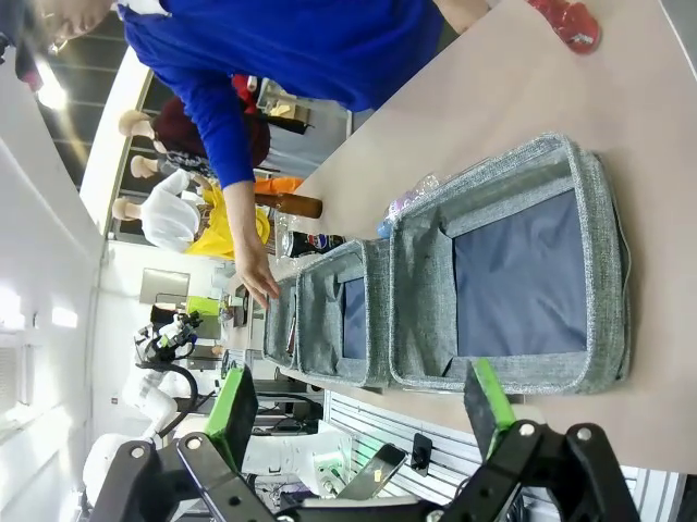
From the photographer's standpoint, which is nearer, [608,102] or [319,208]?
[608,102]

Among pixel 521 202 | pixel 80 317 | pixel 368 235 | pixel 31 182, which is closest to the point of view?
pixel 521 202

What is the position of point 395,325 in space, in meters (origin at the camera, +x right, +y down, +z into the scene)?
(0.060, 0.074, 0.499)

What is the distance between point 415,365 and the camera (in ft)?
1.60

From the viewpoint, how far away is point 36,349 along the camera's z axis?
9.158 feet

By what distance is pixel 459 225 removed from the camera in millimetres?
503

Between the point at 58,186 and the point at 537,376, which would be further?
the point at 58,186

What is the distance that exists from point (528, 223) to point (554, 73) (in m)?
0.19

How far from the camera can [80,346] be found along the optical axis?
13.907ft

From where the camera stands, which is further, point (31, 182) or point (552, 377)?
point (31, 182)

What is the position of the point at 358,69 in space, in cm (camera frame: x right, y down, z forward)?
(1.8, -38.0, 69.0)

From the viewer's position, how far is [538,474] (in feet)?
0.30

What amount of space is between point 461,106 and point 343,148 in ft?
1.46

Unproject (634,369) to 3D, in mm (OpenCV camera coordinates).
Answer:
(249, 89, 274)

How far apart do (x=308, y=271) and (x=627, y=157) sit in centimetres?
62.6

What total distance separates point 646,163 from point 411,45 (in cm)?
53.7

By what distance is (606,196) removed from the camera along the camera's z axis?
0.903ft

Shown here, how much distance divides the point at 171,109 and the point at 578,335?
2.13 meters

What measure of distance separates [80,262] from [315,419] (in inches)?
147.64

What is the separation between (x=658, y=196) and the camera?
268mm

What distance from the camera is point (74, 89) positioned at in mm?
4339

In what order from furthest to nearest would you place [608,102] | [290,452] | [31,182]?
[31,182]
[290,452]
[608,102]

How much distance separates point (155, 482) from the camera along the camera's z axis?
8.9 centimetres
